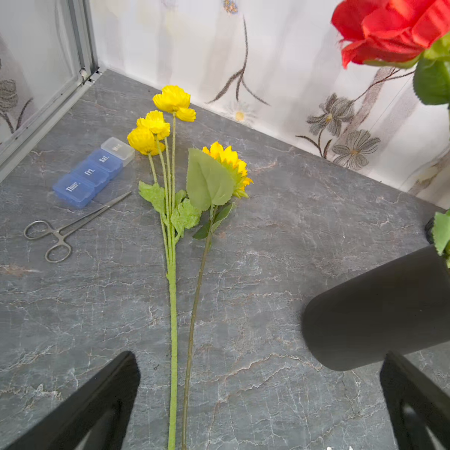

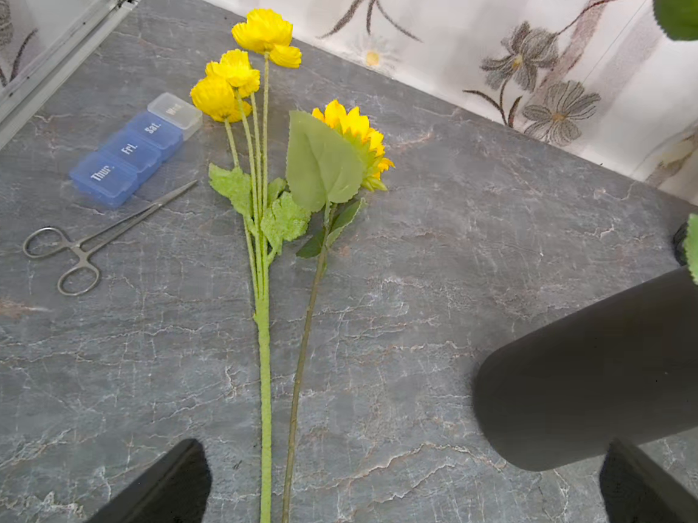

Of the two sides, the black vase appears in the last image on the right.
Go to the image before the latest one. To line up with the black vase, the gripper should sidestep right.
